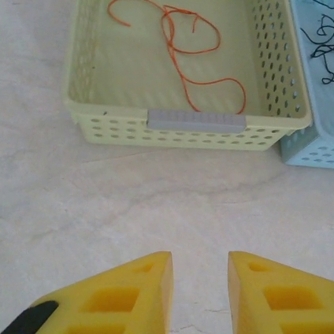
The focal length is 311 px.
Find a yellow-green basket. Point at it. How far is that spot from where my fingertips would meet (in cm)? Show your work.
Where the fingertips would meet: pixel (200, 267), depth ~ 9.3 cm
Yellow-green basket: pixel (187, 122), depth ~ 24.0 cm
Ahead = object depth - fingertip depth = 24.0 - 9.3 = 14.7 cm
Right of the fingertips ~ -0.9 cm
Down from the fingertips ~ -5.7 cm
Straight-line distance = sqrt(ahead**2 + right**2 + down**2) = sqrt(14.7**2 + (-0.9)**2 + (-5.7)**2) = 15.8 cm
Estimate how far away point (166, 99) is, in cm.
33.8
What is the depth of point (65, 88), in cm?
23.0
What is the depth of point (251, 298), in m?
0.065
